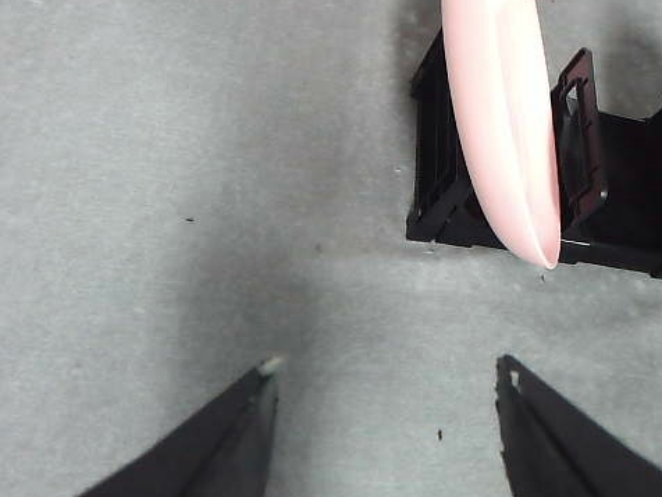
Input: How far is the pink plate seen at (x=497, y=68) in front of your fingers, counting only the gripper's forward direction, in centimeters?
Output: 15.1 cm.
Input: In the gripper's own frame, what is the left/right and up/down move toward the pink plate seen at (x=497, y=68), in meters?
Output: Right 0.042 m, up 0.042 m.
